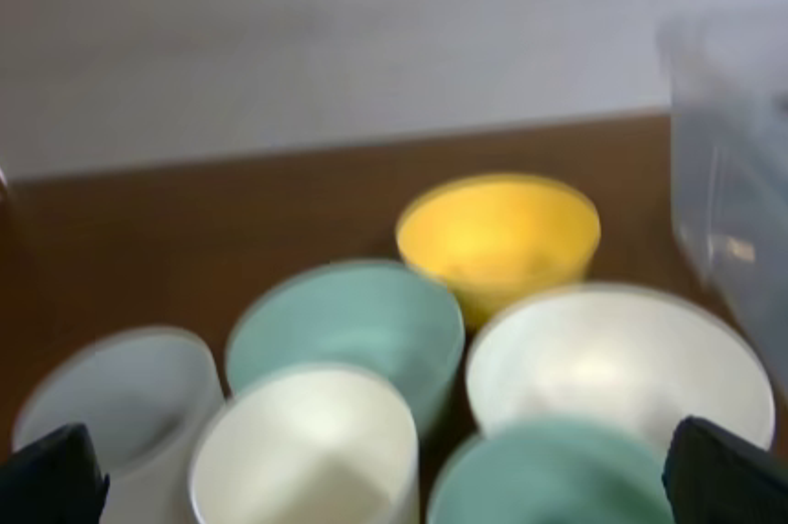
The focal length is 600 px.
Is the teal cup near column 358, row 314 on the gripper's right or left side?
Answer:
Left.
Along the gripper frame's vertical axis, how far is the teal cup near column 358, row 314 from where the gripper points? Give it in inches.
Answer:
Down: 4.7 inches.
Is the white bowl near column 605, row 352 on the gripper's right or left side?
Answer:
Right.
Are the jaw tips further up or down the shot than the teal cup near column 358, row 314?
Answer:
Down.
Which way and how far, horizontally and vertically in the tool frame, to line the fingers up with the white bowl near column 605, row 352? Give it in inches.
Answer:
Right: 4.3 inches / down: 4.3 inches.
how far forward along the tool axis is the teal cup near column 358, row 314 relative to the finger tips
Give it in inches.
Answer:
8.9 inches.
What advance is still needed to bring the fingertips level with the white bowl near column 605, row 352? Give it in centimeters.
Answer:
17.4 centimeters.
